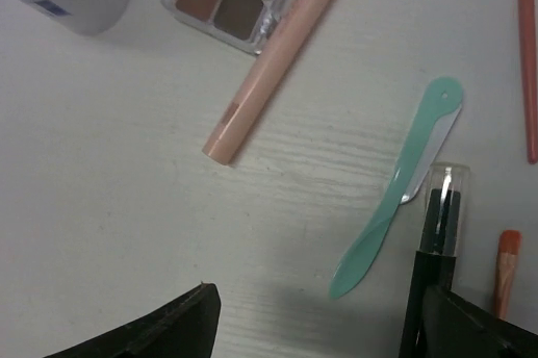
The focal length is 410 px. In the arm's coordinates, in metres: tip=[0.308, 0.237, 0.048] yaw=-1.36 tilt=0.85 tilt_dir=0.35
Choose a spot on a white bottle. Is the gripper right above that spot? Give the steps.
White bottle: at (87, 9)
Spot straight below the gripper: (333, 281)
Offset right in the image ≈ -0.107 m
Offset up in the image ≈ 0.122 m
Image right, in the arm's axes = (cos(yaw), sin(yaw)) = (cos(-1.36), sin(-1.36)) = (0.209, -0.978)
Image up, in the arm's axes = (-sin(yaw), cos(yaw)) = (0.978, 0.209)
Move = offset right × image right + offset up × image up = -0.107 × (0.209, -0.978) + 0.122 × (0.978, 0.209) = (0.097, 0.130) m
Target = tip + move = (0.308, 0.237) + (0.097, 0.130) = (0.405, 0.367) m
Distance to move = √(0.097² + 0.130²) = 0.162 m
Lined up (within 0.02 m)? 0.162 ≥ 0.02, so no
